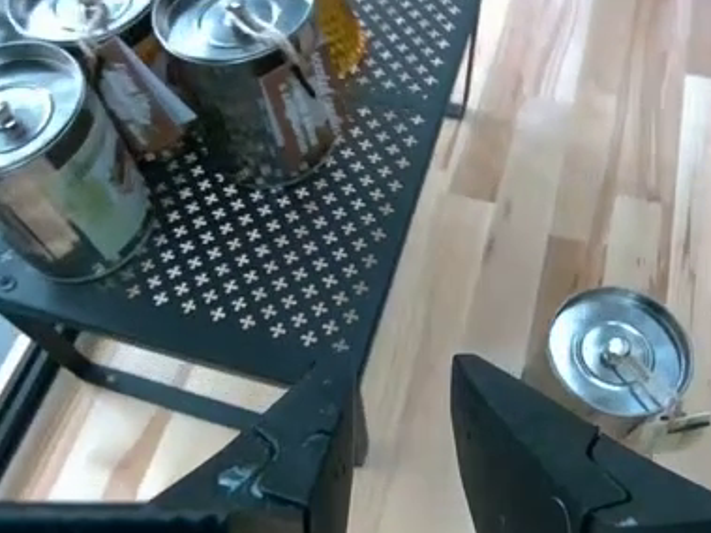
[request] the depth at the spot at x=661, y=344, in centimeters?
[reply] Approximately 33.3 cm.
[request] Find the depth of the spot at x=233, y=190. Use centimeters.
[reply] That's 34.1 cm.
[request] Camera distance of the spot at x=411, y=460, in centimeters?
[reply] The spot at x=411, y=460 sits about 39.8 cm away.
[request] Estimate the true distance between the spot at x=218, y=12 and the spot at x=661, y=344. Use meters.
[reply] They're about 0.286 m apart.
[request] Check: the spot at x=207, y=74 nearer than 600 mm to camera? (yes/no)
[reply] yes
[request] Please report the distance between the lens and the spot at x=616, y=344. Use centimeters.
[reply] Approximately 33.3 cm.
